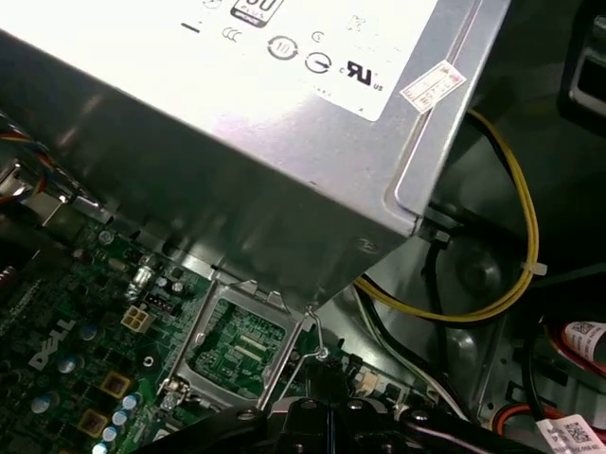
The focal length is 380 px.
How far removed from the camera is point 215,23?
0.080m

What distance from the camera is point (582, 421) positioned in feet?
0.399

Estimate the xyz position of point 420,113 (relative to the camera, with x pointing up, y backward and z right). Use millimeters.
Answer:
(25, -78, 25)

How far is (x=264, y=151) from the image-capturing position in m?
0.072

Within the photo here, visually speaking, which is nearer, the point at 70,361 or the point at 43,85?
the point at 43,85

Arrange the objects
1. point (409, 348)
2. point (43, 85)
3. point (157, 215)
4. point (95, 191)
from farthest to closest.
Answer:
point (409, 348), point (95, 191), point (157, 215), point (43, 85)

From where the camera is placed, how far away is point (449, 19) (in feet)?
0.289

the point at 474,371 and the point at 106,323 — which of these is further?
the point at 474,371

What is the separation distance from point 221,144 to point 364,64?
1.41 inches

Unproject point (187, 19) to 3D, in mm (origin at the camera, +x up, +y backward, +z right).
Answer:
(46, -79, -25)

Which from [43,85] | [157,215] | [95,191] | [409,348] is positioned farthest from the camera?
[409,348]

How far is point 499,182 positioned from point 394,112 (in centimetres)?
13.7

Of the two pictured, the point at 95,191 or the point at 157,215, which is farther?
the point at 95,191

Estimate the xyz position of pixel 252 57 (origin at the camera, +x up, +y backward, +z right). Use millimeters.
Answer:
(37, -78, -11)

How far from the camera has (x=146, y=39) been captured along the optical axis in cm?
7.7

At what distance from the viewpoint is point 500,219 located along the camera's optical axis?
219 millimetres

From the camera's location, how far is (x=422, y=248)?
234 millimetres

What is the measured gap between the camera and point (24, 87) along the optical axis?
98mm

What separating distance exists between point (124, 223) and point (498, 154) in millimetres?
196

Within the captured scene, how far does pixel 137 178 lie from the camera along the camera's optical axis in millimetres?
125

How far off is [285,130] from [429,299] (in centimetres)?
18.1

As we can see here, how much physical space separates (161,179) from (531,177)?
0.165 metres

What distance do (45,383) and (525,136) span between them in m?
0.248
